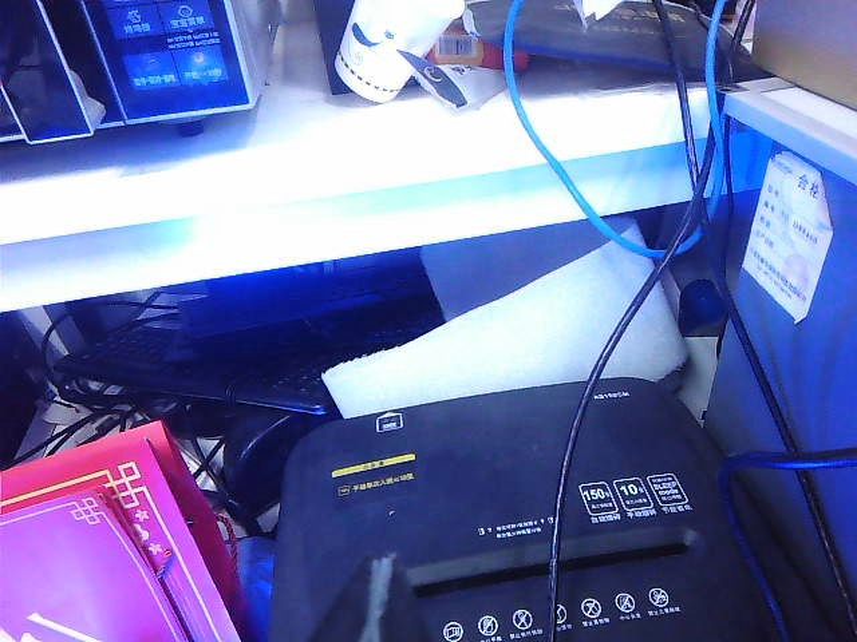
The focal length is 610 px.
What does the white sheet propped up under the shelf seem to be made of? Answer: It seems to be made of soft packing foam.
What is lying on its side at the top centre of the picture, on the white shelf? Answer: A white paper cup
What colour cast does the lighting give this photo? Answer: A strong blue cast
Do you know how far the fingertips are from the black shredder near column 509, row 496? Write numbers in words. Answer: Fourteen inches
